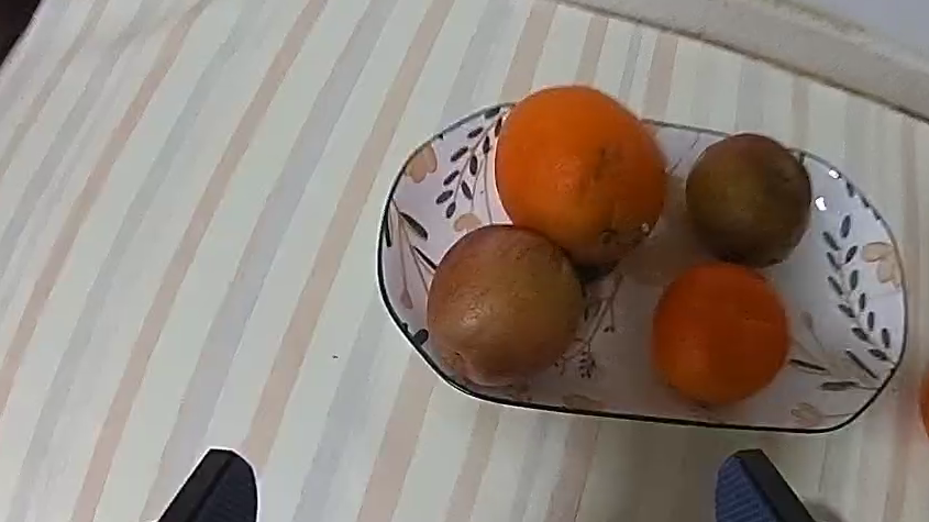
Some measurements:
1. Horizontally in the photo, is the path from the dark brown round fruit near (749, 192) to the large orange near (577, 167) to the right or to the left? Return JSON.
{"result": "left"}
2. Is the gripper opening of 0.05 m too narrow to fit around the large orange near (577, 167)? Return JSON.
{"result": true}
